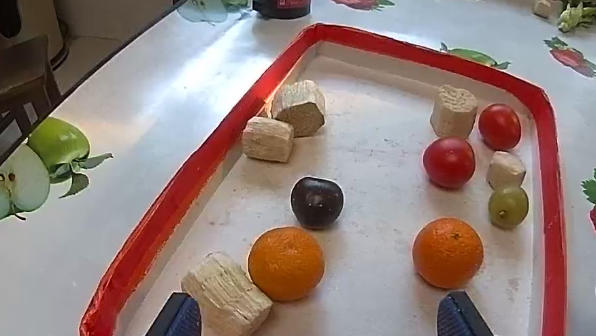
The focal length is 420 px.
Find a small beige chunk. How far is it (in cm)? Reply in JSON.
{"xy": [235, 306], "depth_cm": 16.9}
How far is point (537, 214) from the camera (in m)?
0.25
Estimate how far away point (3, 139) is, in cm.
127.4
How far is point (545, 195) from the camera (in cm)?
24.2
